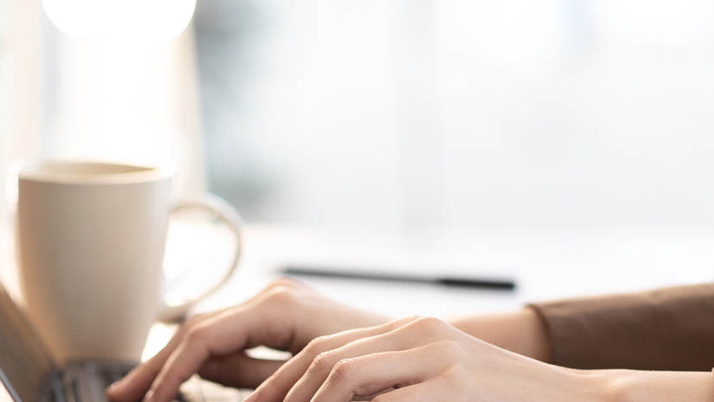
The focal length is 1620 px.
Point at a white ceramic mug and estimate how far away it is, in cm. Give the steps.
Location: (101, 253)
Edge pixels: (89, 358), (111, 166)
Span in the image = √((111 − 89)² + (358 − 166)²) = 193 px
True span ≈ 10.0 cm
Depth = focal length × true span ÷ span in the image = 1620 × 10.0 ÷ 193 = 83.9 cm
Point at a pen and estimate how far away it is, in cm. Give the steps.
Location: (401, 278)
Edge pixels: (284, 270), (513, 284)
Span in the image = √((513 − 284)² + (284 − 270)²) = 229 px
True span ≈ 14.5 cm
Depth = focal length × true span ÷ span in the image = 1620 × 14.5 ÷ 229 = 102.6 cm
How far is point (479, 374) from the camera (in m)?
0.659
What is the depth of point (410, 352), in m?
0.659
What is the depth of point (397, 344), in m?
0.673
